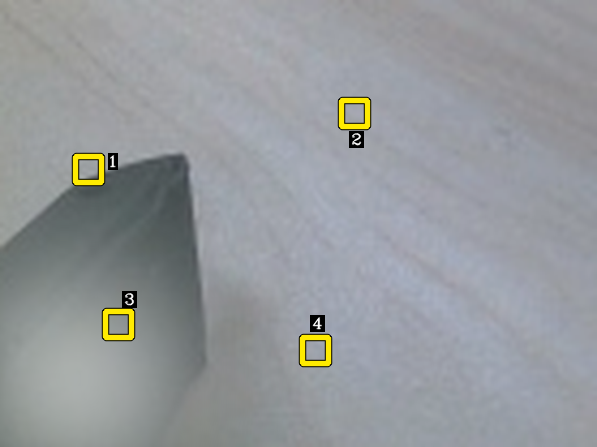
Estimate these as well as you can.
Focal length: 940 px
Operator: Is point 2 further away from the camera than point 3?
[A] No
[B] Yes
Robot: B
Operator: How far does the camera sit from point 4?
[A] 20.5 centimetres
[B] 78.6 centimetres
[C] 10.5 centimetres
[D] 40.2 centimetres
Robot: C
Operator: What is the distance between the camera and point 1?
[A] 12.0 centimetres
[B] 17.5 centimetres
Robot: A
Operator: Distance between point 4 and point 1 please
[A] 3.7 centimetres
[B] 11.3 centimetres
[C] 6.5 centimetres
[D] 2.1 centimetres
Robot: A
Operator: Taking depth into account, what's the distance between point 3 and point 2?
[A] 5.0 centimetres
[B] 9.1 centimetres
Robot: A
